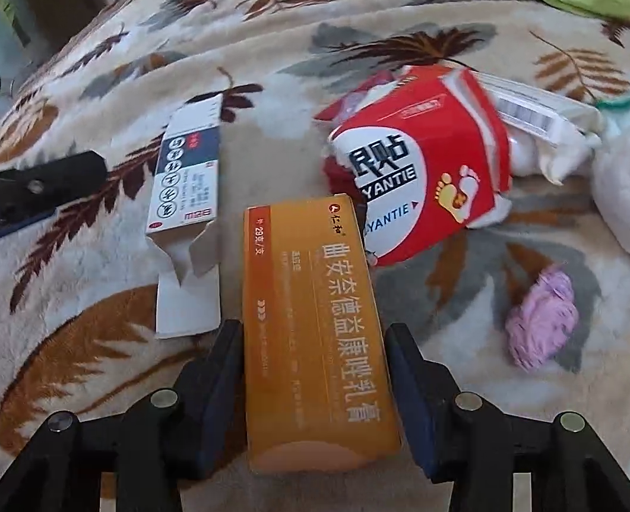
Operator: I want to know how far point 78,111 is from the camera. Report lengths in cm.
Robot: The depth is 29.3 cm.
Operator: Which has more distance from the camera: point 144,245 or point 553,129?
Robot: That's point 144,245.
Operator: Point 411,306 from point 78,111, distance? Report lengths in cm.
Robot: Estimated: 35.6 cm.
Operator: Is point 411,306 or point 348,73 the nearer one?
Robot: Closer: point 411,306
